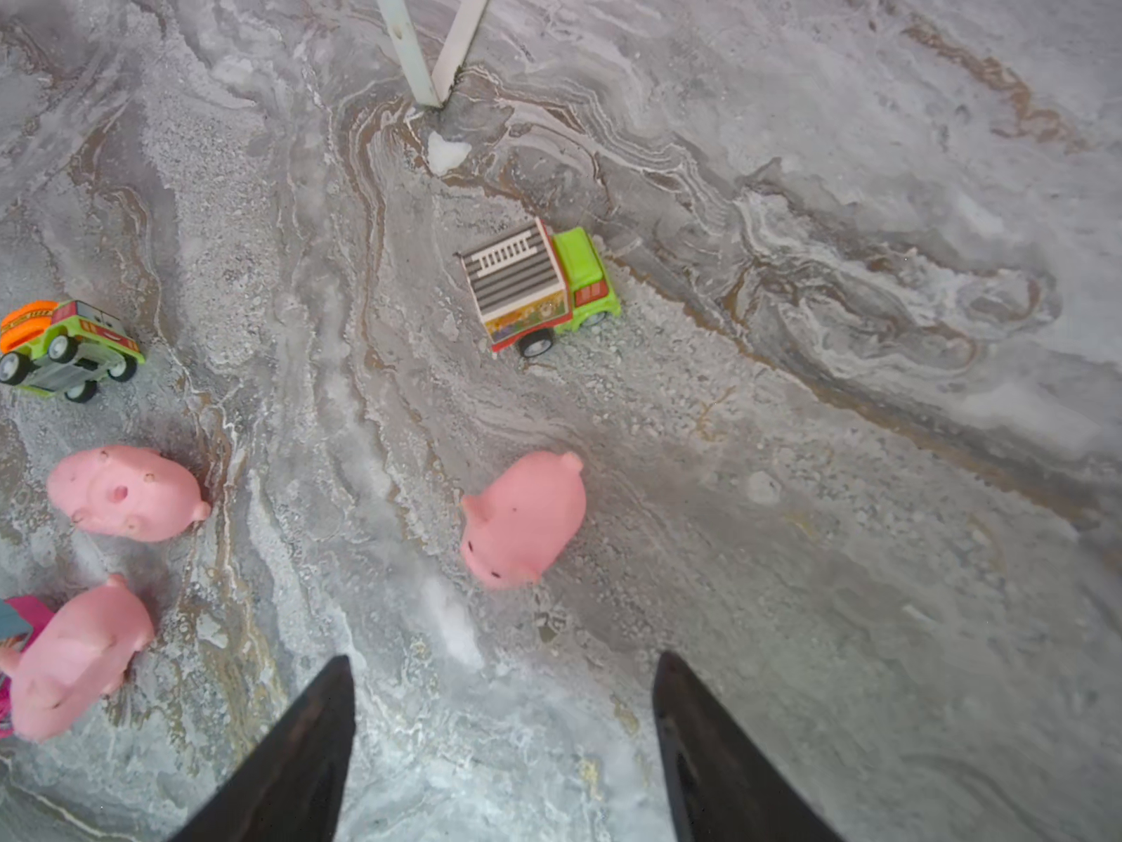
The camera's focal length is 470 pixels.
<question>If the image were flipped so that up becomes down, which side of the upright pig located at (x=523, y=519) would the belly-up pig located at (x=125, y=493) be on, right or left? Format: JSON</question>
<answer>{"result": "left"}</answer>
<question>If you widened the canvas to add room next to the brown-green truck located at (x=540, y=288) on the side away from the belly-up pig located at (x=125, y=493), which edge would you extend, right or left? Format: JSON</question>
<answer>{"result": "right"}</answer>
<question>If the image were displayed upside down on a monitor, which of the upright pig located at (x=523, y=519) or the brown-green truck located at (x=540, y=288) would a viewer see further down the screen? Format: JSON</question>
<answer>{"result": "the brown-green truck"}</answer>
